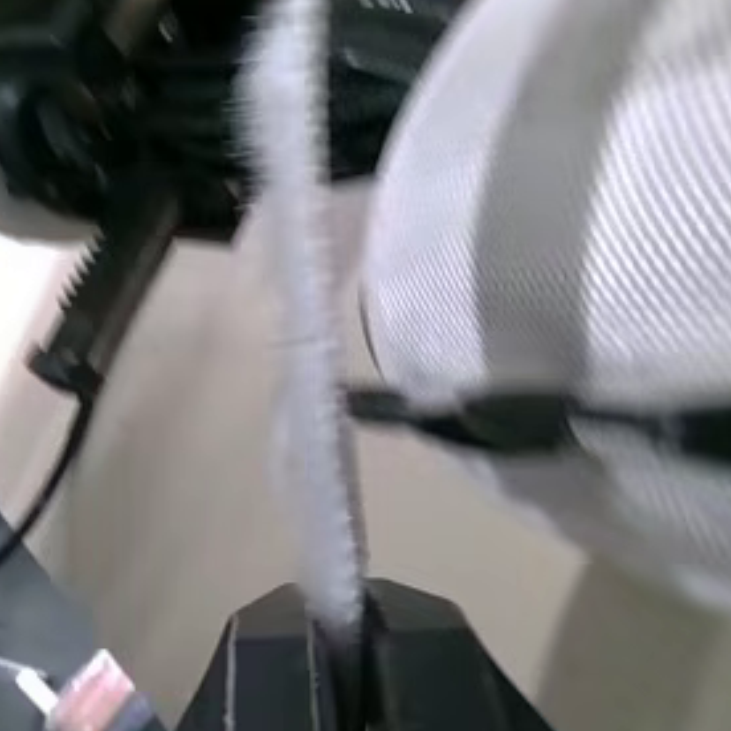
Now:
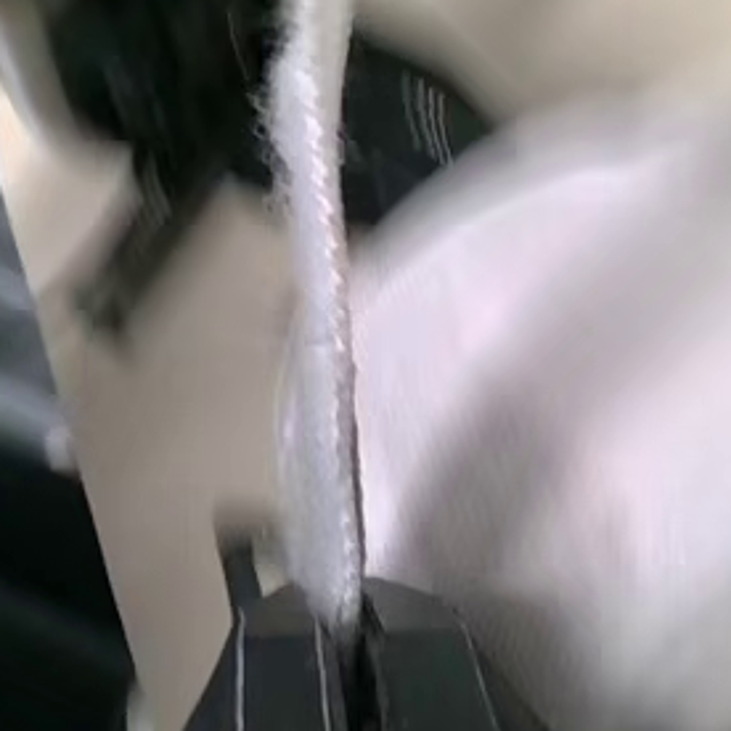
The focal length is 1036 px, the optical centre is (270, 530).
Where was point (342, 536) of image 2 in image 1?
moved
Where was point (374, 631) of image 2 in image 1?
on the gripper
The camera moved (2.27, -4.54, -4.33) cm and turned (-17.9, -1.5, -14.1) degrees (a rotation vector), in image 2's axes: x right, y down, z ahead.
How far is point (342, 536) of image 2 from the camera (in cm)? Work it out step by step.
In image 1: it moved, so can't triangulate
Estimated depth ~ 8.2 cm
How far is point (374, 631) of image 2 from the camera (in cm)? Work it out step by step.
In image 1: it moves with the camera, so can't triangulate
Estimated depth ~ 7.9 cm
